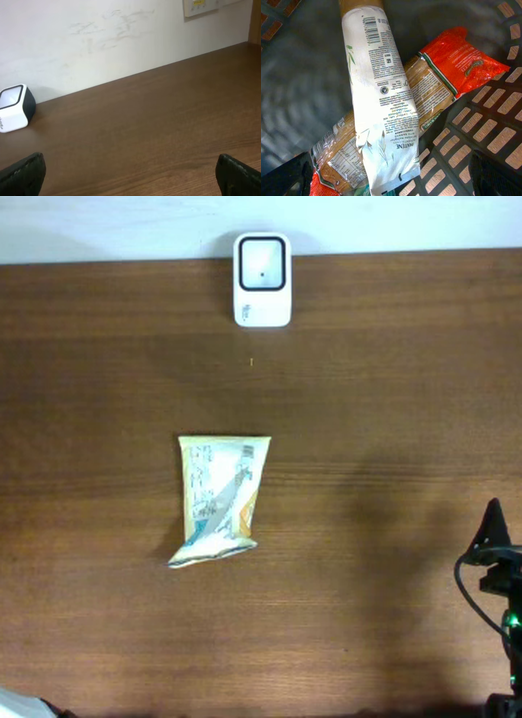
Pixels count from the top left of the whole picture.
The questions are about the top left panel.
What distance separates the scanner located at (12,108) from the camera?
472 millimeters
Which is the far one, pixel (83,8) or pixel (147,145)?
pixel (83,8)
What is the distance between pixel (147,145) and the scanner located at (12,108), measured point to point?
383 millimeters
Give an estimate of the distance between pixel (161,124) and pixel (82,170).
176 millimeters
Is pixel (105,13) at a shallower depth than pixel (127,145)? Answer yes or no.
no
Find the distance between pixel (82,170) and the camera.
312 millimeters
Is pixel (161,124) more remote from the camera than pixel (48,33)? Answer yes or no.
no
